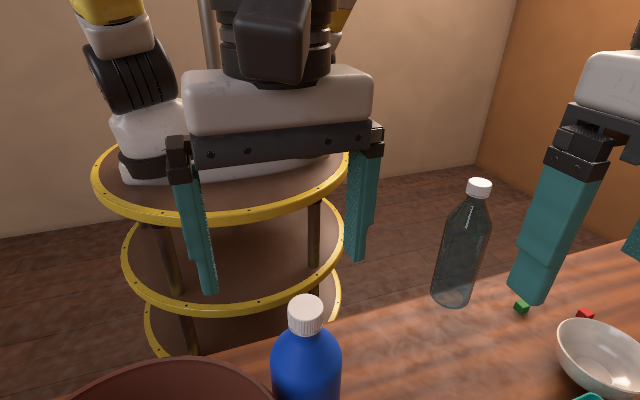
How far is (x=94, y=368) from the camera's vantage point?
1307 mm

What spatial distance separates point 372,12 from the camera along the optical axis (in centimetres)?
206.7

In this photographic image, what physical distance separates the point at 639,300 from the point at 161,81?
3.124 ft

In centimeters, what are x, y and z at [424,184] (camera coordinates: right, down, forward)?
(78.8, -11.7, 262.3)

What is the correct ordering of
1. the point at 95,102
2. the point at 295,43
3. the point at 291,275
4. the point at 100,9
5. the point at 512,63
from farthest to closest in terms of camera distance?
1. the point at 512,63
2. the point at 95,102
3. the point at 291,275
4. the point at 100,9
5. the point at 295,43

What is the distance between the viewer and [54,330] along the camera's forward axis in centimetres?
145.1

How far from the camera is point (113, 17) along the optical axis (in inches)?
19.43

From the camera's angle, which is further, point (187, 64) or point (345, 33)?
point (345, 33)

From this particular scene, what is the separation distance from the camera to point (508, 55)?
2.479 m

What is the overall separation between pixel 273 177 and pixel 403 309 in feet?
1.167

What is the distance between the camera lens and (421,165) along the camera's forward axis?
2.772m

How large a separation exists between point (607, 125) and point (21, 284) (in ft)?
7.304

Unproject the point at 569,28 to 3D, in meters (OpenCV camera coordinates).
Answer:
(1.477, -1.015, 2.059)

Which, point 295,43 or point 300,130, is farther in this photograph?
point 300,130

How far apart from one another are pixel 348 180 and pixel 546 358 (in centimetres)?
49.6

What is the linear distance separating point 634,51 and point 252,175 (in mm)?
602

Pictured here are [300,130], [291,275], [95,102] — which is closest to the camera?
[300,130]

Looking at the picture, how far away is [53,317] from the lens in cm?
150.9

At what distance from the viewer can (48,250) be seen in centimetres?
189.8

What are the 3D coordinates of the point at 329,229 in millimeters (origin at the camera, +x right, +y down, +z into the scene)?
(26, 80, 944)

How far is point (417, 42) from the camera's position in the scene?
2255mm

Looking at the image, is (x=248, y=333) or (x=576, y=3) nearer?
(x=248, y=333)
